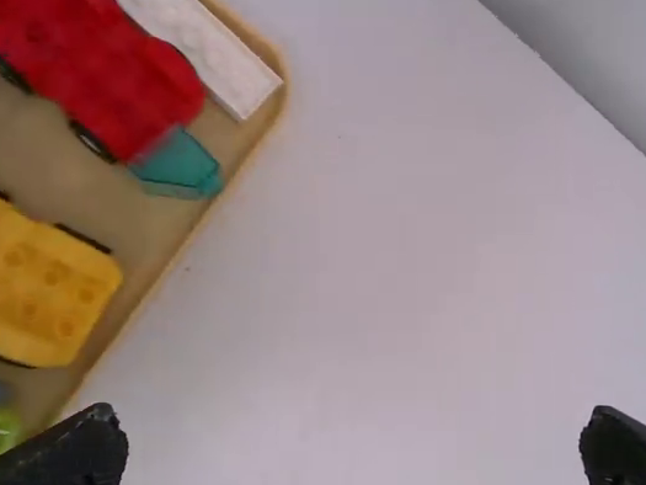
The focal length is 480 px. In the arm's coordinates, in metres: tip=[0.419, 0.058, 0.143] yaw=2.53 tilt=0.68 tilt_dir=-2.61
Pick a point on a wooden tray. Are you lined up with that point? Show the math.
Wooden tray: pixel (59, 168)
Where the gripper would land if lowered vertically: (248, 368)
Gap right in the picture ≈ -0.096 m
Gap up in the picture ≈ 0.100 m
Picture right, in the arm's axes = (cos(yaw), sin(yaw)) = (cos(2.53), sin(2.53)) = (-0.819, 0.574)
Picture up, in the arm's axes = (-sin(yaw), cos(yaw)) = (-0.574, -0.819)
Move = gap right × picture right + gap up × picture up = -0.096 × (-0.819, 0.574) + 0.100 × (-0.574, -0.819) = (0.021, -0.137) m
Goal = tip + move = (0.419, 0.058) + (0.021, -0.137) = (0.440, -0.079) m
Distance to move = √(0.021² + (-0.137)²) = 0.139 m
Lined up (within 0.02 m)? 0.139 ≥ 0.02, so no
